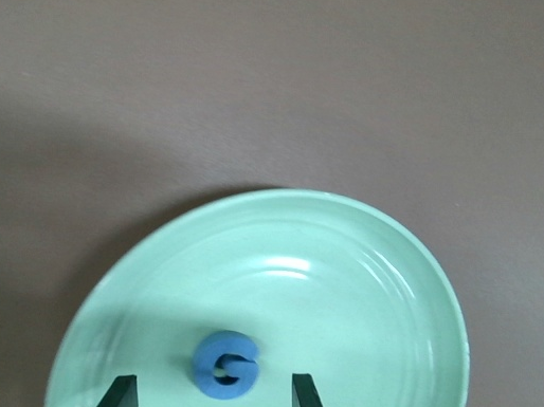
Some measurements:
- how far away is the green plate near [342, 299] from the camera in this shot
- about 7.9 inches
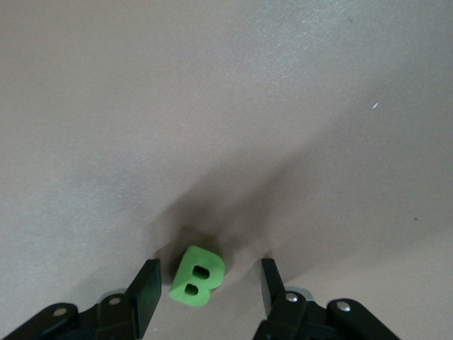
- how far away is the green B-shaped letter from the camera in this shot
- about 6.0 inches
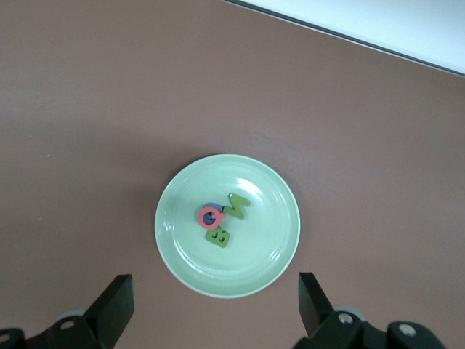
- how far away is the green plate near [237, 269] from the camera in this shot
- about 15.8 inches
